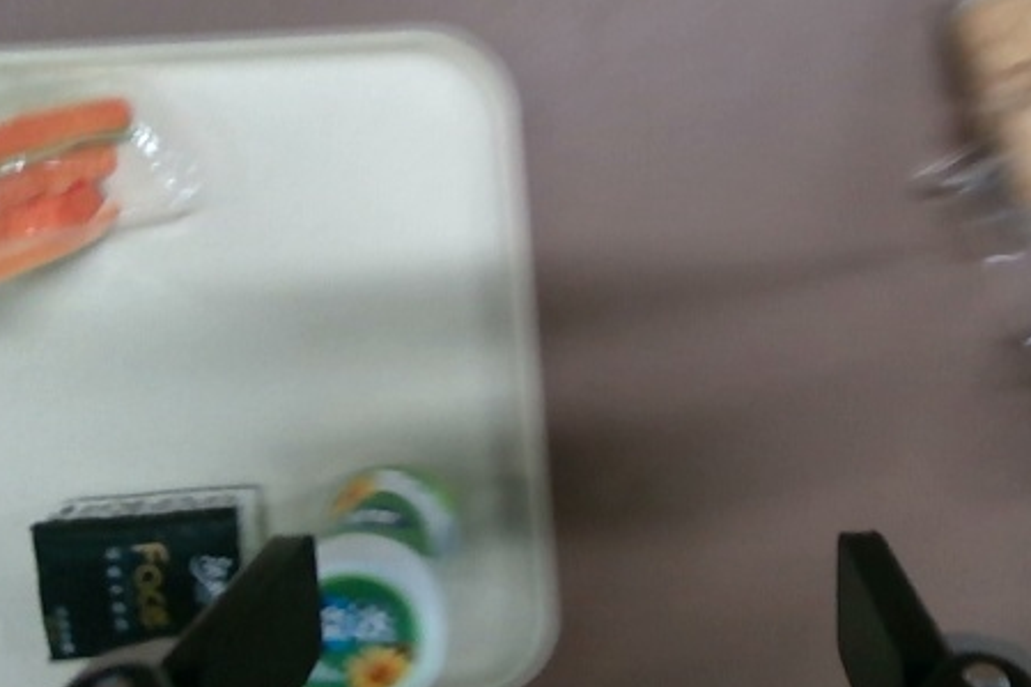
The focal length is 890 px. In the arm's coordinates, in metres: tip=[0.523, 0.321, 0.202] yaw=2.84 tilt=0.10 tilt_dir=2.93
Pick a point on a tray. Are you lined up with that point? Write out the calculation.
Tray: pixel (297, 334)
Where the gripper would land: (569, 313)
Gap right in the image ≈ -0.105 m
Gap up in the image ≈ -0.003 m
Image right, in the arm's axes = (cos(yaw), sin(yaw)) = (cos(2.84), sin(2.84)) = (-0.955, 0.297)
Image up, in the arm's axes = (-sin(yaw), cos(yaw)) = (-0.297, -0.955)
Move = gap right × image right + gap up × image up = -0.105 × (-0.955, 0.297) + (-0.003) × (-0.297, -0.955) = (0.101, -0.028) m
Goal = tip + move = (0.523, 0.321) + (0.101, -0.028) = (0.624, 0.293) m
Distance to move = √(0.101² + (-0.028)²) = 0.105 m
Lined up (within 0.02 m)? 0.105 ≥ 0.02, so no
